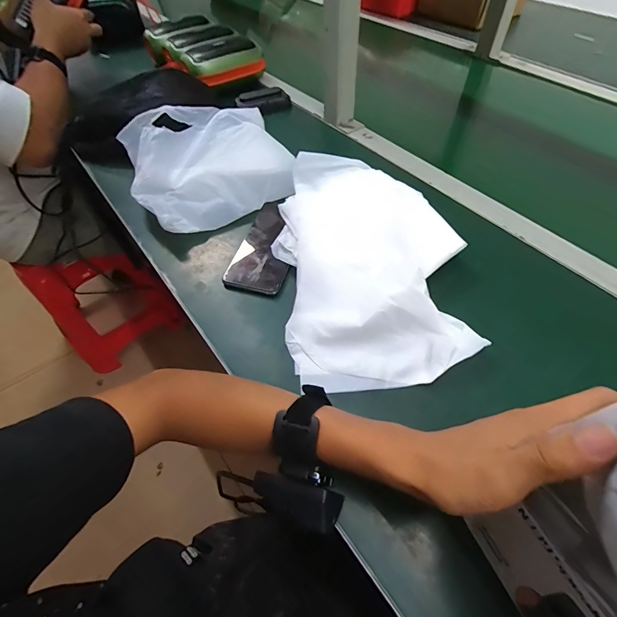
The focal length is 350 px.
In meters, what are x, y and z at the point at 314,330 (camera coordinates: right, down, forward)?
(0.006, 0.024, 0.372)

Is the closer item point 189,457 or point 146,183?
point 146,183

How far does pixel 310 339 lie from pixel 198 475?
101.5 centimetres

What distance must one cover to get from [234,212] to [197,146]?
0.536ft

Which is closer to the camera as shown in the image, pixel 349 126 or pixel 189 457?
pixel 349 126

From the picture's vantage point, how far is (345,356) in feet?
1.178

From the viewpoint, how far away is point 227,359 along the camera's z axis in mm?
377

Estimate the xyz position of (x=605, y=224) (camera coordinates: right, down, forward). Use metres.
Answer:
(0.574, -0.161, 0.668)

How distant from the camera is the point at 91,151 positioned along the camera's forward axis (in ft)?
1.968

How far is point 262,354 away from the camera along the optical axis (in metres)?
0.378

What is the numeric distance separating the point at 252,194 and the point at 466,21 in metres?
0.913

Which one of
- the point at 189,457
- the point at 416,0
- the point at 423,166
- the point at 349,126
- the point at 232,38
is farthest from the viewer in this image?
the point at 189,457

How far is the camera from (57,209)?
2.546 ft

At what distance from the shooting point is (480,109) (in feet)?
2.810

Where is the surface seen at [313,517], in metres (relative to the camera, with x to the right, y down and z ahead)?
(0.004, 0.153, 0.252)

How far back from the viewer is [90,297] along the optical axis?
150.1 cm

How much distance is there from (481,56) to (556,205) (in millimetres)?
398

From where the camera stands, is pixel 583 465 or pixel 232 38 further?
pixel 232 38

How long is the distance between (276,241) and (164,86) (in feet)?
1.478

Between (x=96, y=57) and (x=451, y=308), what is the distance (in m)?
0.962

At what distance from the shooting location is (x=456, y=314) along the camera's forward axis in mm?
429

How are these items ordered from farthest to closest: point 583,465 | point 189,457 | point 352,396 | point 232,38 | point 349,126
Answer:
1. point 189,457
2. point 232,38
3. point 349,126
4. point 352,396
5. point 583,465

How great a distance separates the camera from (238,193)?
48.9 centimetres
